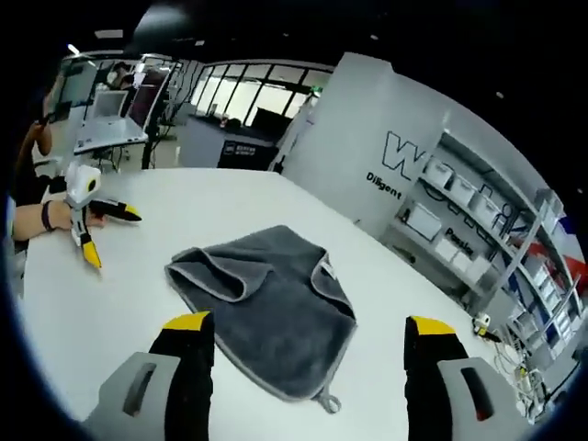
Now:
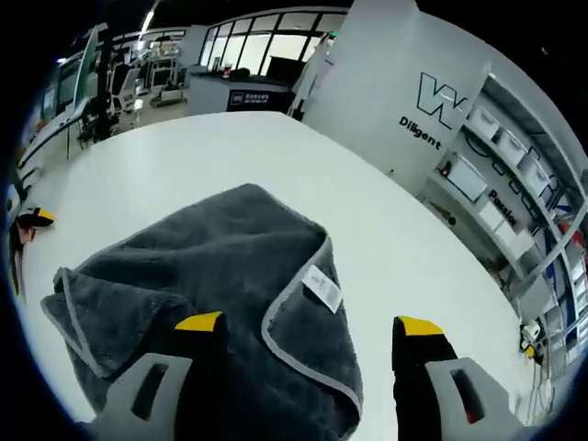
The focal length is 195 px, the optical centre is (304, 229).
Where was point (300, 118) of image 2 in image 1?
[281, 173]
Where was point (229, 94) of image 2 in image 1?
[223, 143]
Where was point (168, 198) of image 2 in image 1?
[237, 227]
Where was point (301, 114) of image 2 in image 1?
[282, 168]
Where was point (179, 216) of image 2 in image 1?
[251, 236]
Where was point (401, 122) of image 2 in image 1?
[368, 177]
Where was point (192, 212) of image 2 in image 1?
[257, 235]
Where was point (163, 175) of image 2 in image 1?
[226, 212]
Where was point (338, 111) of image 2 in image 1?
[314, 167]
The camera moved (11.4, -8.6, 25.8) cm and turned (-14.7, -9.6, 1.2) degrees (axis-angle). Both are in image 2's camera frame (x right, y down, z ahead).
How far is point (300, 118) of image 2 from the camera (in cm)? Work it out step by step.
In image 1: (281, 173)
Lens distortion: too large to triangulate
Depth ≈ 226.4 cm
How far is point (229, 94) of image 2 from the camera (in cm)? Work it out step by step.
In image 1: (223, 143)
Lens distortion: too large to triangulate
Depth ≈ 146.4 cm
